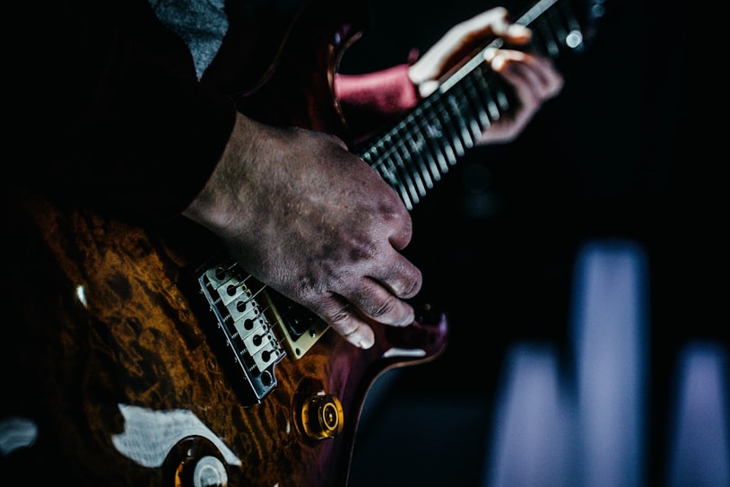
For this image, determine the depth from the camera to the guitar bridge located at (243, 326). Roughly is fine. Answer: 38 centimeters
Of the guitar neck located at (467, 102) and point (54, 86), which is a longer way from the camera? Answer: the guitar neck located at (467, 102)
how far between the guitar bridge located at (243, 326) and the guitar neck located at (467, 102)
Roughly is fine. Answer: 32 centimeters
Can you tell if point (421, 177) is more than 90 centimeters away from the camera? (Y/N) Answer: N
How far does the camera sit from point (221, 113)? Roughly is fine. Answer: 35 centimeters
